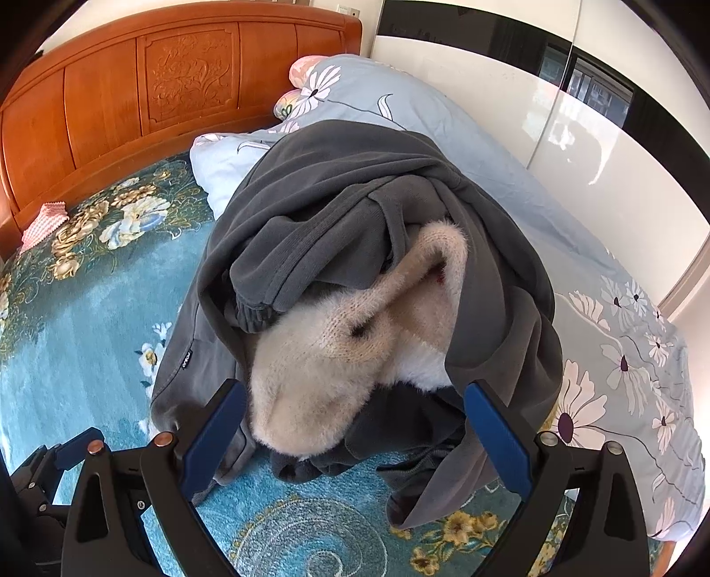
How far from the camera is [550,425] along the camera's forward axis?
0.957ft

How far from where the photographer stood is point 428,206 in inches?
6.28

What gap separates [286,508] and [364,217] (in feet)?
0.963

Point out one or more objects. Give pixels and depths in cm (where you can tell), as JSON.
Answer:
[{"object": "cream sweater", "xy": [337, 364]}, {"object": "carved wooden headboard", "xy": [133, 89]}, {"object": "white wardrobe", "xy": [599, 156]}, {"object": "flowered grey-blue duvet", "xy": [621, 346]}, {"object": "grey sweatshirt", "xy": [355, 209], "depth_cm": 14.2}]

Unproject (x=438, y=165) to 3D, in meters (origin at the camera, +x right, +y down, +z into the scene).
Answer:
(0.058, -0.096, 0.169)

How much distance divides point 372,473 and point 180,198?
2.327 feet

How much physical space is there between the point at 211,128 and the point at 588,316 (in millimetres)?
1272

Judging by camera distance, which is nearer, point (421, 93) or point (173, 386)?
point (173, 386)

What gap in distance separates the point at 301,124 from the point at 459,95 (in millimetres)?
890

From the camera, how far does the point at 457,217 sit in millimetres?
164

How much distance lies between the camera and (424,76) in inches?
39.07

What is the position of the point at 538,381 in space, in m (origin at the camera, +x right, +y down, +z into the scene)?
(0.149, 0.064, 0.181)

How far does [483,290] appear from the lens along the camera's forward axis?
0.164 meters

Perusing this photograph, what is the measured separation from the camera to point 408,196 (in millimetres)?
152

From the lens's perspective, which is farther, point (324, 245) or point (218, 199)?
point (218, 199)

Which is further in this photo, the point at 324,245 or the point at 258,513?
the point at 258,513

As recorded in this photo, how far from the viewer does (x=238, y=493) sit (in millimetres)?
226

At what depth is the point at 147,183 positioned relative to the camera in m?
0.571
